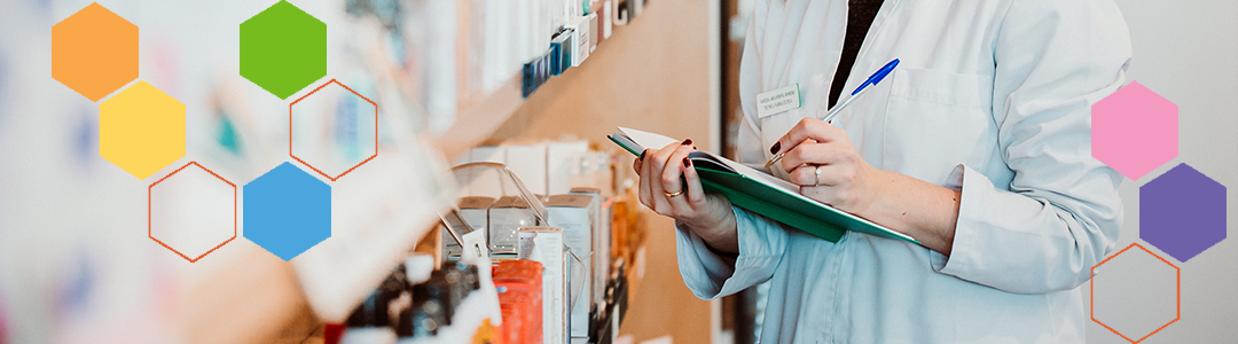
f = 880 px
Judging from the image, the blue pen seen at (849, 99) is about 5.3 inches long.
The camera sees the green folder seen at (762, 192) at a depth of 25.3 inches.
